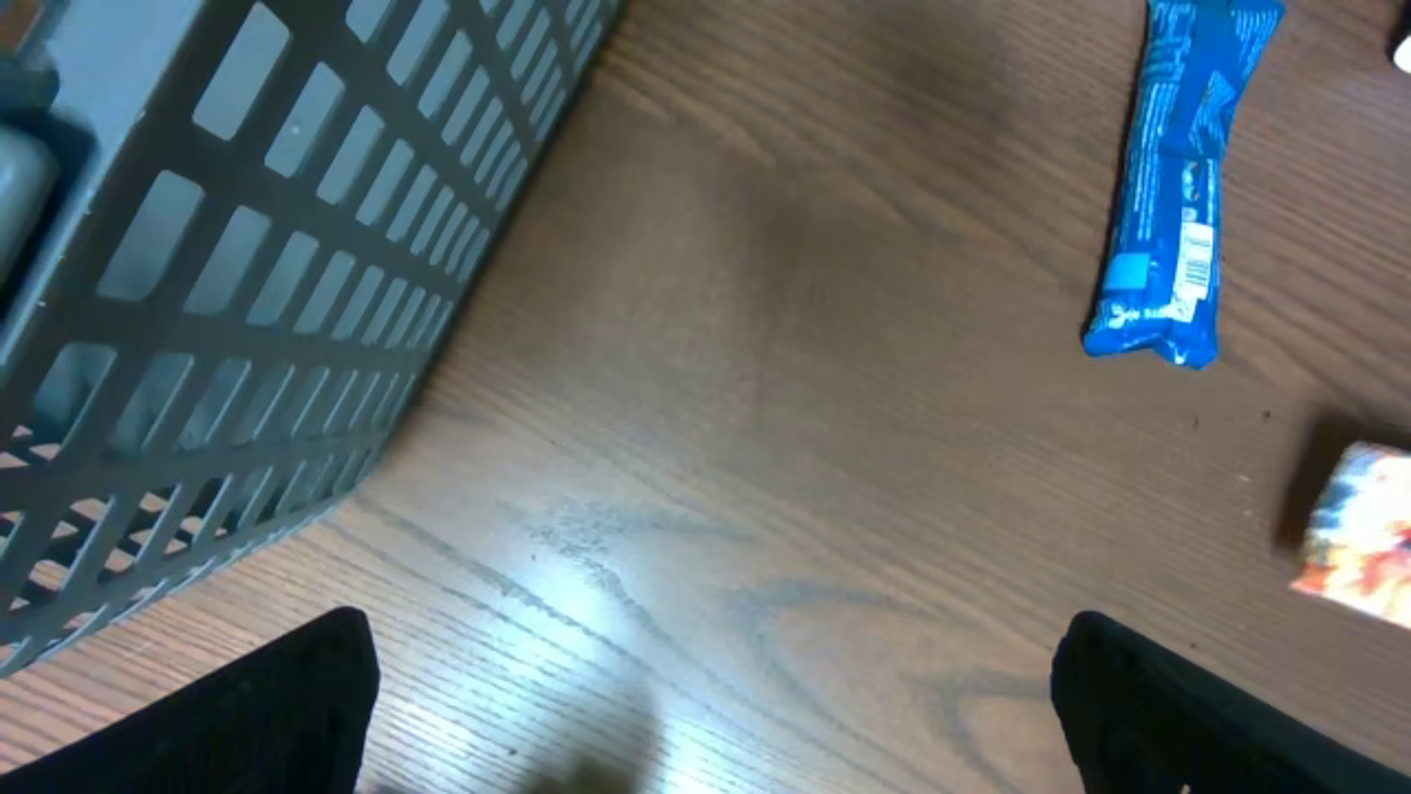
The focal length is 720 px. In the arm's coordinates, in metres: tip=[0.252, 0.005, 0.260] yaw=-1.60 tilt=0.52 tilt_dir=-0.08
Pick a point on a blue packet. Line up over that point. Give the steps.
Blue packet: at (1207, 34)
Where the gripper would land: (690, 496)
Offset right in the picture ≈ 0.256 m
Offset up in the picture ≈ 0.235 m
Picture right, in the arm's axes = (cos(yaw), sin(yaw)) = (cos(-1.60), sin(-1.60)) = (-0.029, -1.000)
Picture up, in the arm's axes = (-sin(yaw), cos(yaw)) = (1.000, -0.029)
Move = offset right × picture right + offset up × picture up = 0.256 × (-0.029, -1.000) + 0.235 × (1.000, -0.029) = (0.228, -0.263) m
Goal = tip + move = (0.252, 0.005) + (0.228, -0.263) = (0.480, -0.258) m
Distance to move = √(0.228² + (-0.263)²) = 0.348 m
Lined up already (within 0.02 m)? 0.348 ≥ 0.02, so no
